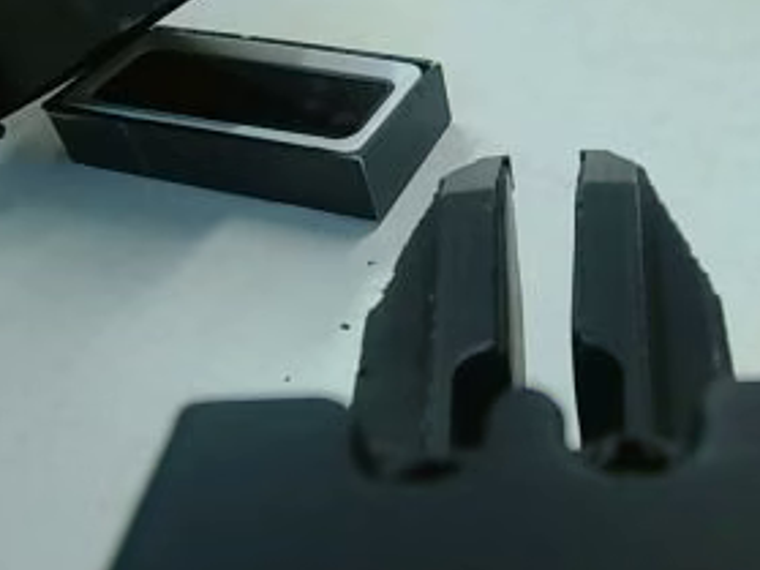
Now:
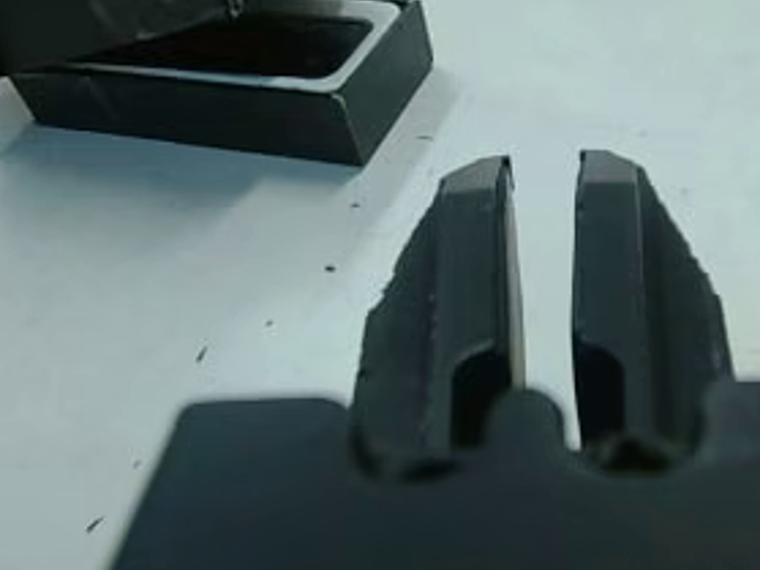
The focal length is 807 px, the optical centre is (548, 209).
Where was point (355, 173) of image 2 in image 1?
[371, 228]
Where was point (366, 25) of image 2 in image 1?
[387, 86]
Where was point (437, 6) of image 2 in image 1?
[454, 67]
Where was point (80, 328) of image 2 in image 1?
[105, 374]
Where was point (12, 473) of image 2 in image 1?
[40, 516]
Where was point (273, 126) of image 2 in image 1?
[293, 181]
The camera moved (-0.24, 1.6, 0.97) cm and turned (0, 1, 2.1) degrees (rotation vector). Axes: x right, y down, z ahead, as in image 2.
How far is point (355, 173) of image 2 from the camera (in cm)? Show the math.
Same point in image 1: (371, 228)
Lens distortion: small
Without the rotation = (371, 228) rotated by (0, -1, -2.1) degrees = (357, 235)
Parallax in y = 235 - 173 = 62 px
Pixels from centre = 235 - 209 = 26 px
Depth = (focal length * move down - pixels from centre * move ahead) / parallax = (807 * 1.6 - 26 * 0.97) / 62 = (1291.2 - 25.22) / 62 = 1265.98 / 62 = 20.4 cm
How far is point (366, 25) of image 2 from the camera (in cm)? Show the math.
Same point in image 1: (387, 86)
Lens distortion: small
Without the rotation = (387, 86) rotated by (0, -1, -2.1) degrees = (368, 92)
Parallax in y = 92 - 25 = 67 px
Pixels from centre = 92 - 209 = -117 px
Depth = (focal length * move down - pixels from centre * move ahead) / parallax = (807 * 1.6 - (-117) * 0.97) / 67 = (1291.2 - (-113.49)) / 67 = 1404.69 / 67 = 21.0 cm
